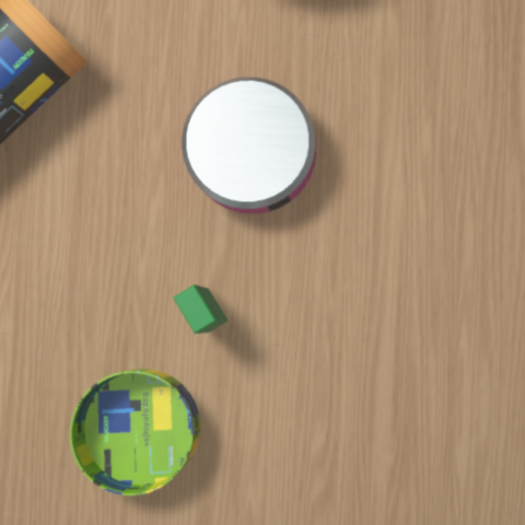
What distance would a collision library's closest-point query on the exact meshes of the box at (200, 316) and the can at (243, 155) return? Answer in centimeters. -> Roughly 5 cm
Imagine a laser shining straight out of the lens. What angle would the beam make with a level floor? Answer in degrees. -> Roughly 83 degrees
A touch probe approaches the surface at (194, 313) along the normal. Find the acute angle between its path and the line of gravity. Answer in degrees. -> Roughly 0 degrees
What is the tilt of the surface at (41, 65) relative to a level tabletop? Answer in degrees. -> Roughly 51 degrees
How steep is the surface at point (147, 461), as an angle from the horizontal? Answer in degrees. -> Roughly 0 degrees
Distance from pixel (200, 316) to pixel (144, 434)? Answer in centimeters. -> Roughly 10 cm
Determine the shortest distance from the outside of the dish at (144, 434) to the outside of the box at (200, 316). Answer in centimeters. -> Roughly 4 cm
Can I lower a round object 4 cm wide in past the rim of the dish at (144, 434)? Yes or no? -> Yes
